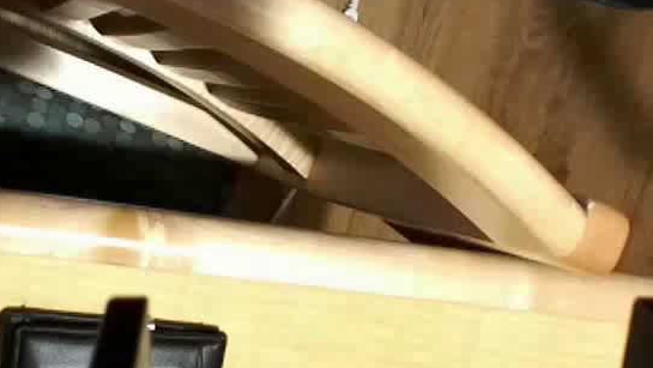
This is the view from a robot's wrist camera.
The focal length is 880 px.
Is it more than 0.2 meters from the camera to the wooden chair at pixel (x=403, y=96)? yes
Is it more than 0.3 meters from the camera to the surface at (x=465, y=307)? yes
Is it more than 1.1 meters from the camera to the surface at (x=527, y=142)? yes
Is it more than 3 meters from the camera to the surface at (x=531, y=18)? no
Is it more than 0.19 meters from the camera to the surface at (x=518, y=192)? yes
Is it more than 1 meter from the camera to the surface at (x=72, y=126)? no
